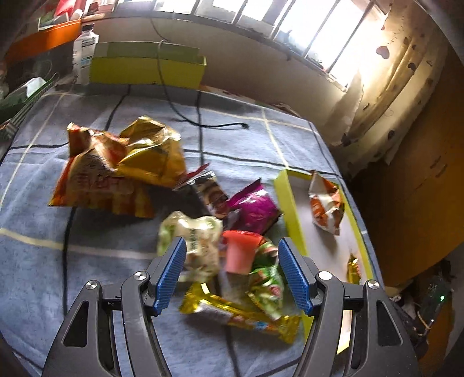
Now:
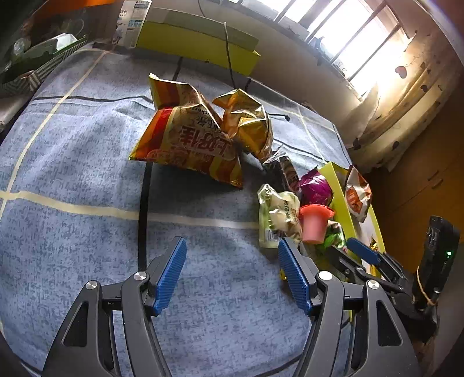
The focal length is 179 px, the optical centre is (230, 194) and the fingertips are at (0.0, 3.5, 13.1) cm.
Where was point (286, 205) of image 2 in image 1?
[193, 234]
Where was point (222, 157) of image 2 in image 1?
[120, 192]
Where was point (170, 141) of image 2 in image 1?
[71, 187]
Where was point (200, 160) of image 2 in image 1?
[102, 198]
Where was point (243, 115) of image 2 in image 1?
[136, 146]
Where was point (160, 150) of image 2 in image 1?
[66, 196]
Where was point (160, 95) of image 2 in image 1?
[71, 145]
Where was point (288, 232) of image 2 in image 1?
[192, 264]
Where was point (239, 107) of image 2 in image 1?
[137, 138]
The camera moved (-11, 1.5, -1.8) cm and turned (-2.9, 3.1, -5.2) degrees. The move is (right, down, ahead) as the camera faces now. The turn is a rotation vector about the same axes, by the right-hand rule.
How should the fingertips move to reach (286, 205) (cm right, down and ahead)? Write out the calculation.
Match in image 1: (193, 234)
Lens distortion: small
Corrected for the turn = (193, 234) rotated by (2.9, -3.1, 5.2) degrees = (180, 221)
Parallax in x = 180 - 286 = -106 px
Pixels from centre = 180 - 230 = -50 px
Depth = (focal length * move right - pixels from centre * move ahead) / parallax = (179 * (-11) - (-50) * (-1.8)) / (-106) = (-1969 - 90) / (-106) = -2059 / (-106) = 19.4 cm
Right of the camera ≈ 6.3 cm
Down from the camera ≈ 1.1 cm
From the fingertips = (right, down, depth) - fingertips = (6.3, 1.1, 19.4) - (0.0, 3.5, 13.1) = (6.3, -2.4, 6.3) cm
Between the fingers? no
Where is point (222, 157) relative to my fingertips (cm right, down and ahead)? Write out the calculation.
Match in image 1: (120, 192)
Lens distortion: too large to triangulate
Depth ≈ 16.7 cm
Right of the camera ≈ -0.7 cm
Down from the camera ≈ -3.6 cm
From the fingertips = (right, down, depth) - fingertips = (-0.7, -3.6, 16.7) - (0.0, 3.5, 13.1) = (-0.7, -7.1, 3.6) cm
Between the fingers? no
